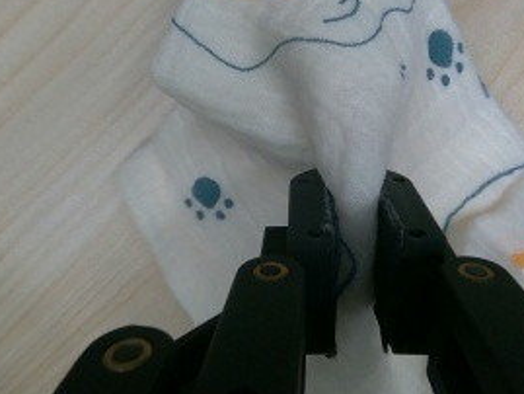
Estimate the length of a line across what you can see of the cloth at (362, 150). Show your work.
Actual span ~ 12.4 cm
Edge pixels: (162, 268), (480, 82)
Span in the image = sqrt((480 - 162)**2 + (268 - 82)**2) = 368 px
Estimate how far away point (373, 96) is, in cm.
9.3
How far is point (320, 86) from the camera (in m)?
0.093
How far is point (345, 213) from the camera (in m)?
0.093
